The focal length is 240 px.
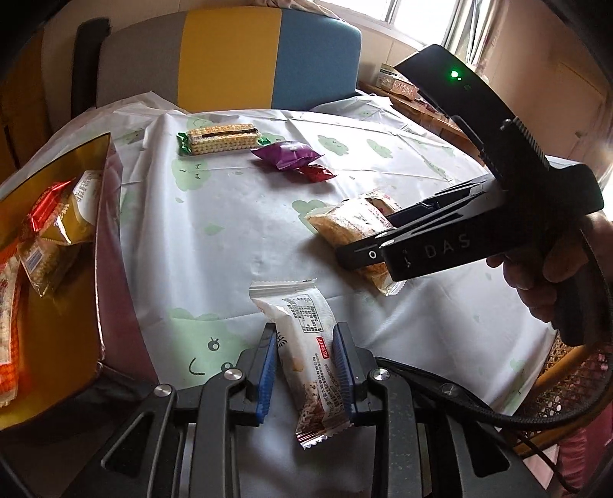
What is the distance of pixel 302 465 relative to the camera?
9.1 cm

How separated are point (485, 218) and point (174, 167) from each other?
0.26 metres

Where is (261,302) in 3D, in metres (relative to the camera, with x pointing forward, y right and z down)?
(0.123, -0.023, 0.018)

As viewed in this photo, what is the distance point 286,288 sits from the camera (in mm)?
133

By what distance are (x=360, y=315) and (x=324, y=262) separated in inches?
1.86

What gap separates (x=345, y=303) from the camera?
0.513ft

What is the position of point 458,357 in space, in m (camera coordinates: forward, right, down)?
(0.144, 0.118, 0.069)

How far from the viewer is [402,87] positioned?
86.4 cm

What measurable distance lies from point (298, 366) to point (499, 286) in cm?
25.3

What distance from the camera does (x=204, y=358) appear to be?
0.11m

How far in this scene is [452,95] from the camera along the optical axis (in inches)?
2.89

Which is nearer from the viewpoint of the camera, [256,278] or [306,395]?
[306,395]

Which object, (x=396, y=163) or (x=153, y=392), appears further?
(x=396, y=163)

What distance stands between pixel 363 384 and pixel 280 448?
6.5 centimetres

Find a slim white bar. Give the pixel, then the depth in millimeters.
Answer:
(307,341), 111 millimeters

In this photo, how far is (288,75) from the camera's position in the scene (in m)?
0.69

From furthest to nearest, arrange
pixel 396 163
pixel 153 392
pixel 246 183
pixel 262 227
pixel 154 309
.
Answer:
pixel 396 163
pixel 246 183
pixel 262 227
pixel 154 309
pixel 153 392

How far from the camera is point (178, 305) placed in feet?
0.41
